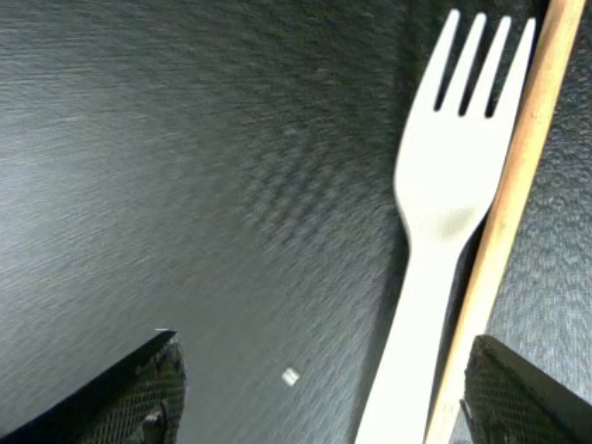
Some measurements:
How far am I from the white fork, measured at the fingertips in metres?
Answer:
0.056 meters
